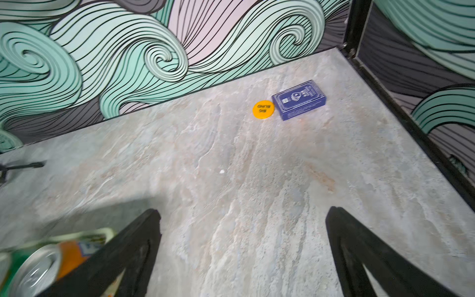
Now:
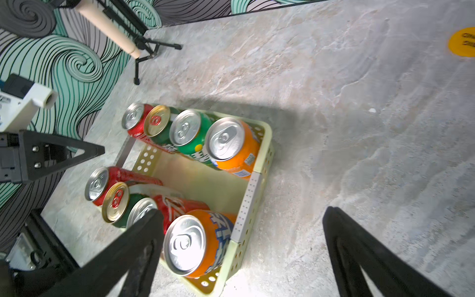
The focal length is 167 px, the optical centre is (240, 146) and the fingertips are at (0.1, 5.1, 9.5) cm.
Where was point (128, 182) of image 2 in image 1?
out of view
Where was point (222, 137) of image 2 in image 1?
[32, 276]
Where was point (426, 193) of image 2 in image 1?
[268, 227]
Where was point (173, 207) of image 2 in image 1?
out of view
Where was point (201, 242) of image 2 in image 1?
out of view
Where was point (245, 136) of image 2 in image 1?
[62, 261]
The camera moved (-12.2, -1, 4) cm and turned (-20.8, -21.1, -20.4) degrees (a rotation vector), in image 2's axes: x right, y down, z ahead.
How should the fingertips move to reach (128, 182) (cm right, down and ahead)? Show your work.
Match in image 1: out of view, so can't triangulate
Depth by eye ≈ 27.4 cm
Right of the camera ≈ -18.6 cm
Down from the camera ≈ 5.4 cm
Offset = (right, down, depth) - fingertips = (-18.6, 5.4, 27.4) - (0.1, 5.1, 9.5) = (-18.7, 0.3, 17.9) cm
Between the fingers? no
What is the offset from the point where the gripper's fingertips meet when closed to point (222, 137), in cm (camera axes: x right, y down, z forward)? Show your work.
Match in image 1: (32, 276)
Lens distortion: small
Without the rotation = (32, 276) rotated by (20.8, 21.1, 20.4) degrees = (143, 136)
Shift in x = 143 - 222 = -79 px
Pixels from centre = 143 - 240 = -97 px
Depth = (focal length × move right - pixels from centre × move ahead) / shift = (167 × (-12.2) - (-97) × 4) / (-79) = (-2037.4 - (-388)) / (-79) = -1649.4 / (-79) = 20.9 cm
Right of the camera = (x - centre x) × depth / focal length = (222 - 240) × 20.9 / 167 = -2.3 cm
Down from the camera = (y - centre y) × depth / focal length = (137 - 146) × 20.9 / 167 = -1.1 cm
Offset = (right, down, depth) - fingertips = (-2.3, -1.1, 20.9) - (0.1, 5.1, 9.5) = (-2.4, -6.2, 11.4) cm
Between the fingers? no
